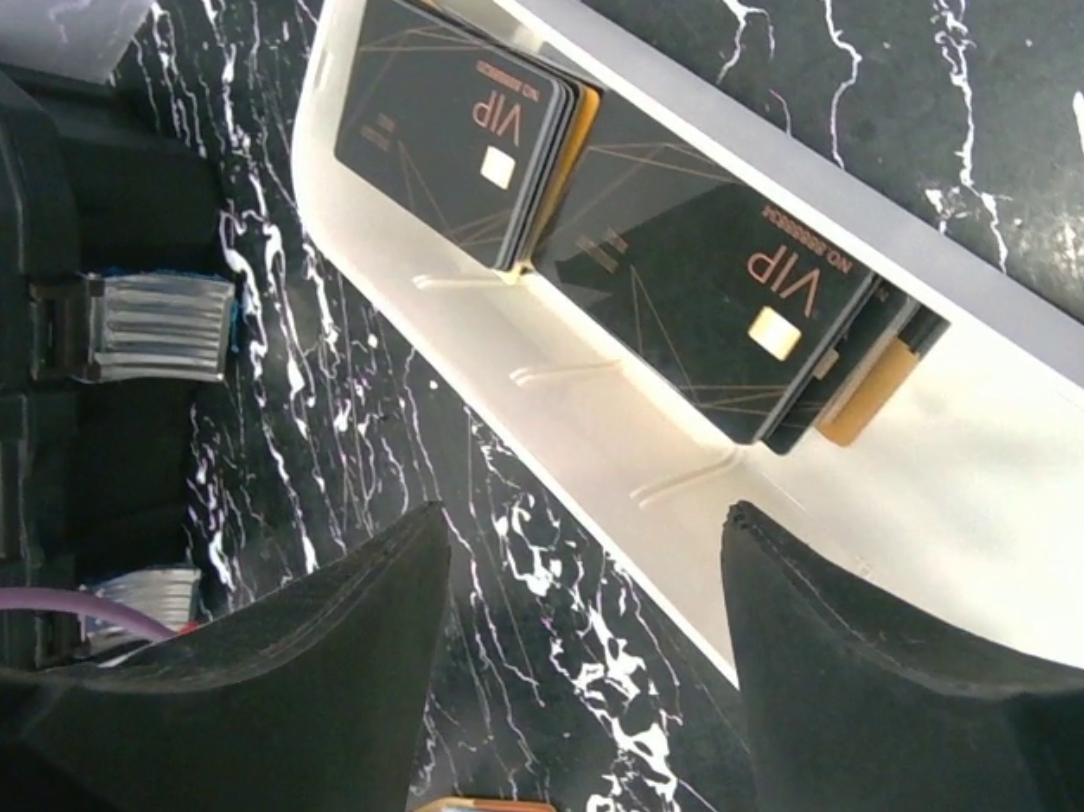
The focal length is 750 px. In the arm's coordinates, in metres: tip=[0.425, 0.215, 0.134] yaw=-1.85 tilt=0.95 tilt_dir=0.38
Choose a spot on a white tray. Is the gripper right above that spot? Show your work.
White tray: at (1046, 500)
Going straight down, the gripper lands at: (818, 435)
Error right in the picture ≈ 0.064 m
Error up in the picture ≈ -0.010 m
Picture right, in the arm's axes = (cos(yaw), sin(yaw)) = (cos(-1.85), sin(-1.85)) = (-0.276, -0.961)
Picture up, in the arm's axes = (-sin(yaw), cos(yaw)) = (0.961, -0.276)
Move = error right · picture right + error up · picture up = 0.064 · (-0.276, -0.961) + (-0.010) · (0.961, -0.276) = (-0.027, -0.059) m
Target = tip + move = (0.425, 0.215) + (-0.027, -0.059) = (0.398, 0.156) m
Distance to move = √((-0.027)² + (-0.059)²) = 0.065 m
Lined up (within 0.02 m)? 0.065 ≥ 0.02, so no
